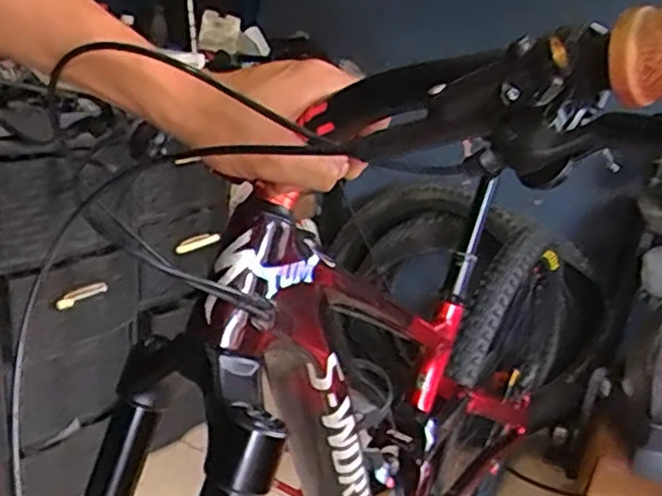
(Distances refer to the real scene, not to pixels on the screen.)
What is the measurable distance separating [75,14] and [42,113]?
823 mm

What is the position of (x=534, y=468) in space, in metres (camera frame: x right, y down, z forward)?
(0.522, 0.569, 1.765)

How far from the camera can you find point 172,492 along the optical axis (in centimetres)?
152.2

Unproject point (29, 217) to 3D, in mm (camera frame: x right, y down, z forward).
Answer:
(-530, -54, 1181)

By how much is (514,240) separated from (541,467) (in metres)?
0.814

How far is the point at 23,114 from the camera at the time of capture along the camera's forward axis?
111.8cm

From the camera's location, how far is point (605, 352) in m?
1.711

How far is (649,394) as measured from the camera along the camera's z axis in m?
1.499

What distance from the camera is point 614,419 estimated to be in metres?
1.596

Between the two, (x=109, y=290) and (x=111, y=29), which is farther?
(x=109, y=290)

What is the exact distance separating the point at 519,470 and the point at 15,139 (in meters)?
1.387

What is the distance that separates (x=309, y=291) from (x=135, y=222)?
1.057m

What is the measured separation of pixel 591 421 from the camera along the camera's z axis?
5.452 ft

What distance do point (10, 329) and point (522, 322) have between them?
109.2 cm

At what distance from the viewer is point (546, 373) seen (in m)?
1.772

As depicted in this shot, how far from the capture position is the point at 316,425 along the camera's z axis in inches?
24.27

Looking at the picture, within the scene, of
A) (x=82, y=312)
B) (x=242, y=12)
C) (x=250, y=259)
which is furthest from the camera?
(x=242, y=12)

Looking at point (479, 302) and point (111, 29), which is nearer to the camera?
point (111, 29)

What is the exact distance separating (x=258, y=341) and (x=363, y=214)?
5.067 feet

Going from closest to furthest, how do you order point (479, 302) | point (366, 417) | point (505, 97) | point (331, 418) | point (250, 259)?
1. point (505, 97)
2. point (250, 259)
3. point (331, 418)
4. point (366, 417)
5. point (479, 302)

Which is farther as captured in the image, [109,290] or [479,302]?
[109,290]

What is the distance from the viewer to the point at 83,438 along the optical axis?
1425 millimetres

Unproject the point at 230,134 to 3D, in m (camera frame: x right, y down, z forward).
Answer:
(-0.058, -0.065, 0.395)
